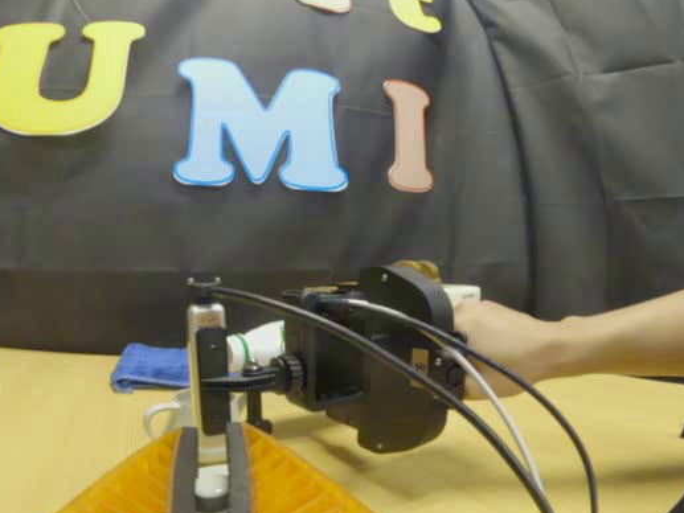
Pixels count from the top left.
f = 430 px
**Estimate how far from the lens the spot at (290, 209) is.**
~876 millimeters

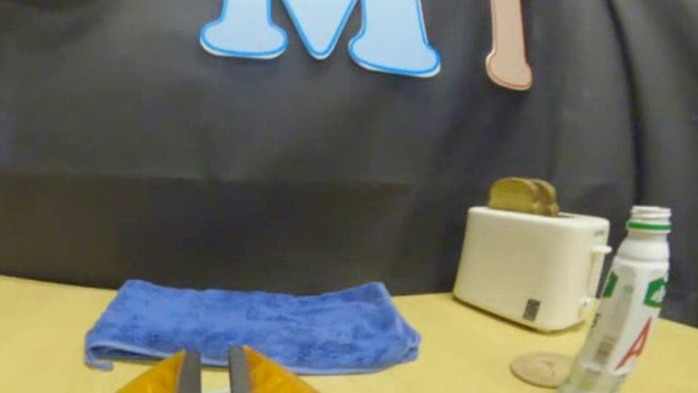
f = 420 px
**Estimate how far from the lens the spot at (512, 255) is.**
~565 millimeters

